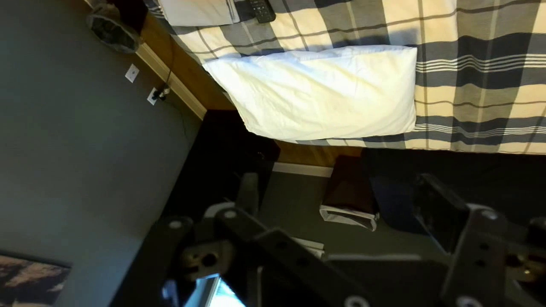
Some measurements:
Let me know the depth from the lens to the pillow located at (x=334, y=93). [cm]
around 94.2 centimetres
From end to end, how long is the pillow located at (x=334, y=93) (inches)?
around 23.9 inches
